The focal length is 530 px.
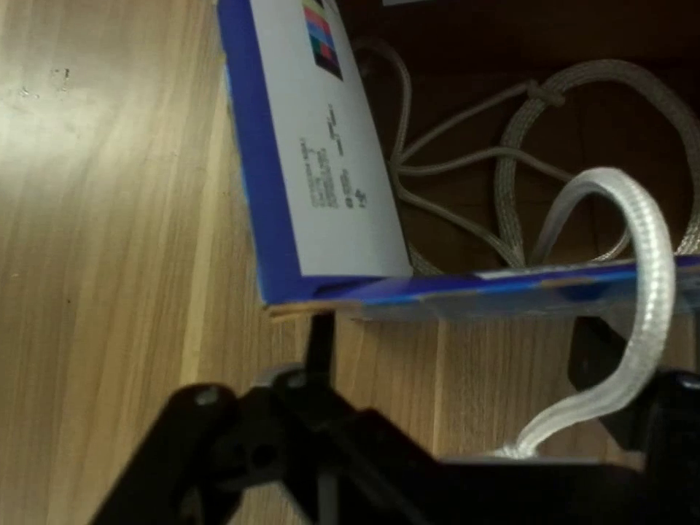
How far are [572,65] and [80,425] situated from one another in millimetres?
401

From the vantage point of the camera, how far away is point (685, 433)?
93 mm

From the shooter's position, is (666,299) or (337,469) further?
(666,299)

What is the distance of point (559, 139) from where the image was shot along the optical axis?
1.162 ft

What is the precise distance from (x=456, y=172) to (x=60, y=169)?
0.273 meters

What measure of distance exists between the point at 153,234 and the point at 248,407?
27.7 centimetres

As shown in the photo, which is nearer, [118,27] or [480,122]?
[480,122]

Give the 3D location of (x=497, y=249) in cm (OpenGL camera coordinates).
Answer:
(9.6, 0.8, -34.6)

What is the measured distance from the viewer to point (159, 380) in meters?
0.350

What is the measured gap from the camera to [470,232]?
350mm

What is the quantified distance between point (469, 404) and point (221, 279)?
18.1 cm

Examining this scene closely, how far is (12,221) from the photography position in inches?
14.60

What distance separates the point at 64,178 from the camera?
373 millimetres

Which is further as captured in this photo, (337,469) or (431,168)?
(431,168)

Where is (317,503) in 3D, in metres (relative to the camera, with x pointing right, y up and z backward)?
(-0.006, -0.047, -0.104)

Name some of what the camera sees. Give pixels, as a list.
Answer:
- white string (653, 285)

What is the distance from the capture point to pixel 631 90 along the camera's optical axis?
35.4 centimetres

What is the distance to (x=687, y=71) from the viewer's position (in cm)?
34.8
